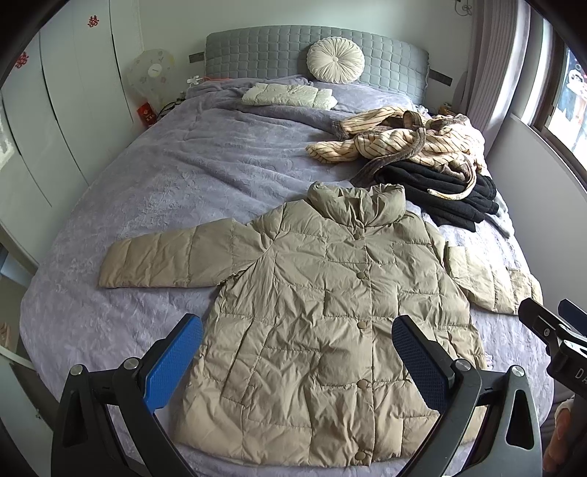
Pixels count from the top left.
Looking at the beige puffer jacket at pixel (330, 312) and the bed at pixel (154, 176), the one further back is the bed.
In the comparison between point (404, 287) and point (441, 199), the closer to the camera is point (404, 287).
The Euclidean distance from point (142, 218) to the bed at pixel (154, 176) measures 0.22 m.
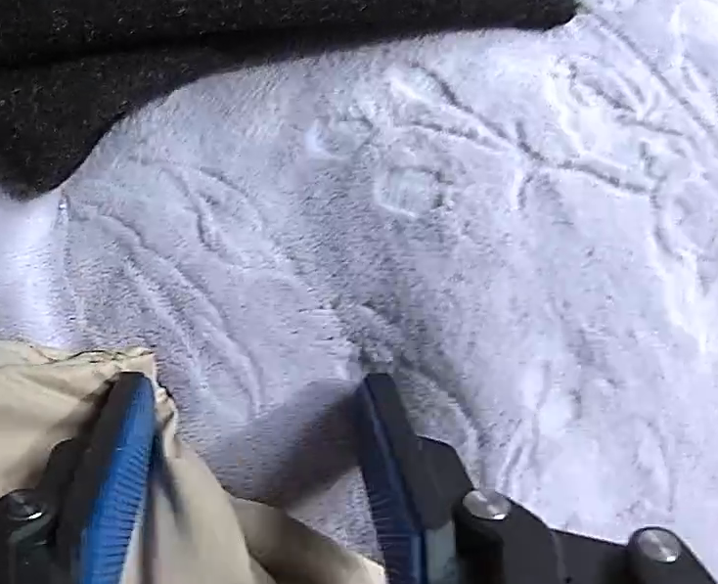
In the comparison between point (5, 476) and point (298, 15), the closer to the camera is point (5, 476).
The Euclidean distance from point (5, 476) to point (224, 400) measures 0.05 m.
